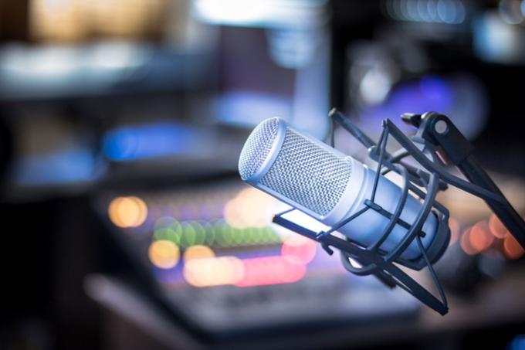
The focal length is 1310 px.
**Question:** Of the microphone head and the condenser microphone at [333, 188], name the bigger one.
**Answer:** condenser microphone

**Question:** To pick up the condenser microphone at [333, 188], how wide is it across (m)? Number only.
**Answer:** 0.049

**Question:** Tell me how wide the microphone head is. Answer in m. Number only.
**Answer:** 0.047

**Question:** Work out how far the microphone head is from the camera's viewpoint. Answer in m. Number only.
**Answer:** 0.891

